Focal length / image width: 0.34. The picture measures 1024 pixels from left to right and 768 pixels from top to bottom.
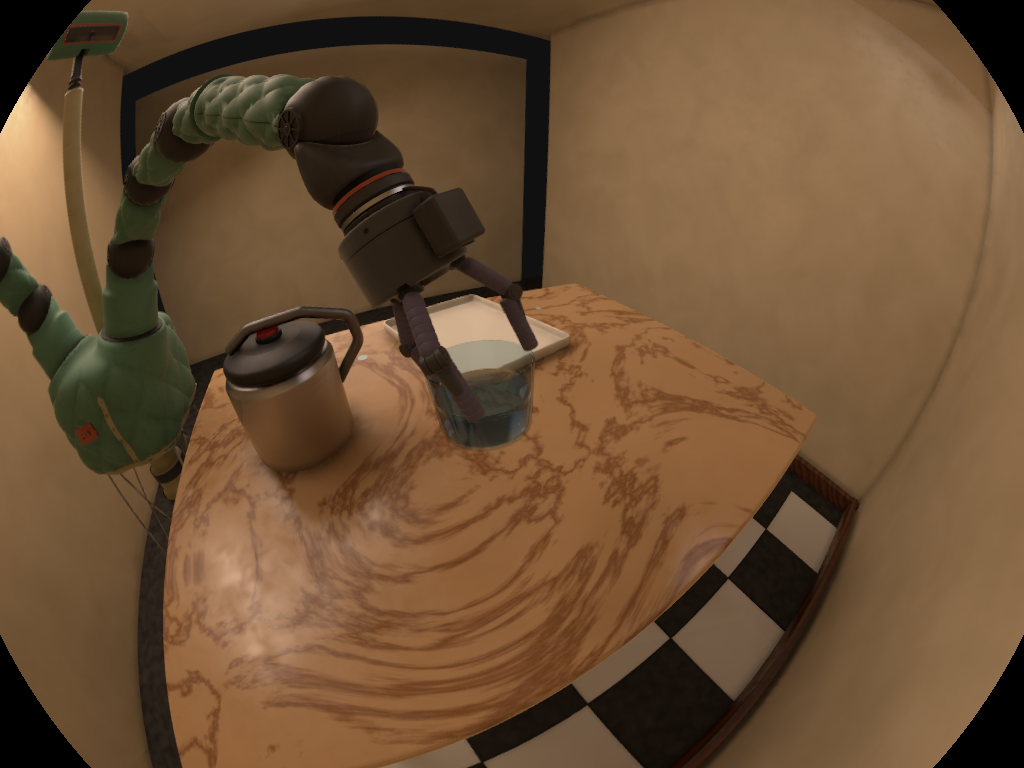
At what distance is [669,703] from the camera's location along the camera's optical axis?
63.2cm

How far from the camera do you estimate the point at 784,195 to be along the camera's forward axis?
42.81 inches

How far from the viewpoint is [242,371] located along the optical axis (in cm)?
35.5

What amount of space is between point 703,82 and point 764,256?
1029 mm

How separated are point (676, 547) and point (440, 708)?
0.32 metres

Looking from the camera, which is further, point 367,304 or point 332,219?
point 367,304

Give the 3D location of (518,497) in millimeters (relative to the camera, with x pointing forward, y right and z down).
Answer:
(433, 9, 148)

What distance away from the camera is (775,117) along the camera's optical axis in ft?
3.04

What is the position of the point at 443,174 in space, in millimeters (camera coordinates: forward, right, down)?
(2742, -636, -1946)

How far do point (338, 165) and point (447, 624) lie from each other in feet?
1.33

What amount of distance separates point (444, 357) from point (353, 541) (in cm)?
30.6

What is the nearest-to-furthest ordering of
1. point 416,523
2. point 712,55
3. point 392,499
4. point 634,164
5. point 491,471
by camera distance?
point 416,523 < point 392,499 < point 491,471 < point 712,55 < point 634,164

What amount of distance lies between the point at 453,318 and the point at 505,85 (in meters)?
3.18

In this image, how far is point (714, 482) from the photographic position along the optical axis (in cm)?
44.2

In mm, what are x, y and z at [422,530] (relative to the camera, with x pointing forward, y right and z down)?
(384, -109, 179)

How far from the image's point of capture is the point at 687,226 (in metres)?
1.65

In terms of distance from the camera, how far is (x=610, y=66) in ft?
5.04

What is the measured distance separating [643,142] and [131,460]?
8.707 ft

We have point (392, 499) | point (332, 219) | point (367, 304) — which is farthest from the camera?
point (367, 304)

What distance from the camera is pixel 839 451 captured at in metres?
1.15

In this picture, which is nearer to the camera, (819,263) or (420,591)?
(420,591)

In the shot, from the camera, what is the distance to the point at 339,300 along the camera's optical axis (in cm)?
284.7

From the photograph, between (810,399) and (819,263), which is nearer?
(819,263)
